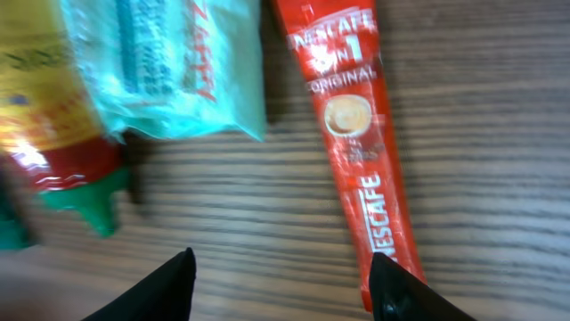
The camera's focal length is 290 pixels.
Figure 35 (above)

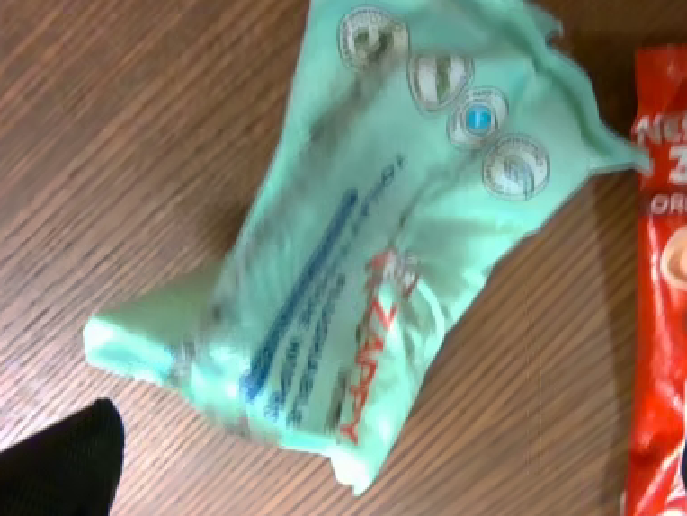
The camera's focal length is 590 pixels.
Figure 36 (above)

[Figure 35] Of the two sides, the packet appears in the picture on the left.
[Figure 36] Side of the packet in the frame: right.
